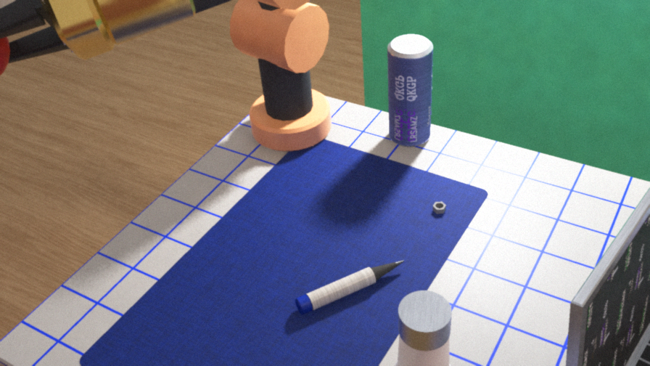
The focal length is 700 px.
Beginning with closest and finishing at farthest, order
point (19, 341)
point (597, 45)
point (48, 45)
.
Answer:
point (48, 45) → point (19, 341) → point (597, 45)

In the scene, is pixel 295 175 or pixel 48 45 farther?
pixel 295 175

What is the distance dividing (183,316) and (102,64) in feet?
6.863

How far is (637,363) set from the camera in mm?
611

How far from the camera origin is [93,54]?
60.6 cm

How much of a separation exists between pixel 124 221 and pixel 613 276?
163.1 centimetres

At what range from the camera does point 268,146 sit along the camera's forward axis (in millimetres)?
899

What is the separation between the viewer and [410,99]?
0.838 metres

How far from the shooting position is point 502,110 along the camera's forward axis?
1.174m

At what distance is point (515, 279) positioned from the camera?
710 millimetres

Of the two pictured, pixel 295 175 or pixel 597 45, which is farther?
pixel 597 45

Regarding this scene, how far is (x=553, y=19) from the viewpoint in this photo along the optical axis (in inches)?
40.68

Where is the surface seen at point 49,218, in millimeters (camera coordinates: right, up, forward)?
(-766, -100, 1954)

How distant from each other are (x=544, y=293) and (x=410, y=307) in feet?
1.120

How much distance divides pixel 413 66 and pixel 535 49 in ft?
1.161

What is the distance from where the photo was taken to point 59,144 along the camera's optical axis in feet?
7.304

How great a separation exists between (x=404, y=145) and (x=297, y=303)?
284mm

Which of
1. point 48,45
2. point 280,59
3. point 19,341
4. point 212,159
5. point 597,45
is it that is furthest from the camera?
point 597,45

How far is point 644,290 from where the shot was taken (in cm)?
57.0

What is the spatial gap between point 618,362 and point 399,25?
741 mm

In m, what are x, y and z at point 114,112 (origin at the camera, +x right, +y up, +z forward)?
(-0.703, 0.233, 2.341)

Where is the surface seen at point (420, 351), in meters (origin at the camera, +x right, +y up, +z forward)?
(0.054, -0.096, 0.398)
